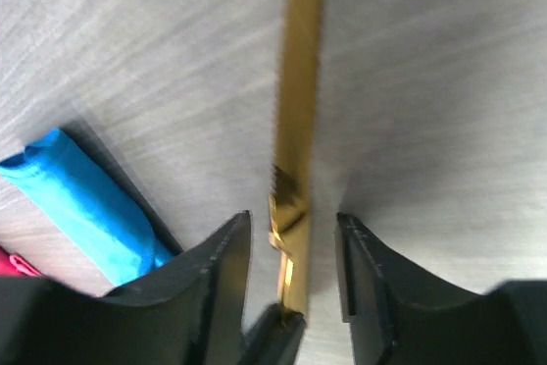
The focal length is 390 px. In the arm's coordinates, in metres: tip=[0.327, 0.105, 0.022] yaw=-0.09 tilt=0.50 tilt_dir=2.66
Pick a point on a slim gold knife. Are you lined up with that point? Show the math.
Slim gold knife: pixel (290, 211)
Spot straight below the gripper: (294, 223)
Gap right in the picture ≈ -0.001 m
Gap up in the picture ≈ 0.008 m
Picture right, in the arm's axes = (cos(yaw), sin(yaw)) = (cos(-0.09), sin(-0.09)) = (0.996, -0.090)
Picture up, in the arm's axes = (-sin(yaw), cos(yaw)) = (0.090, 0.996)
Move = gap right × picture right + gap up × picture up = -0.001 × (0.996, -0.090) + 0.008 × (0.090, 0.996) = (0.000, 0.008) m
New position = tip + move = (0.327, 0.105) + (0.000, 0.008) = (0.327, 0.113) m
Distance to move = √(0.000² + 0.008²) = 0.008 m
Lined up (within 0.02 m)? 0.008 < 0.02, so yes
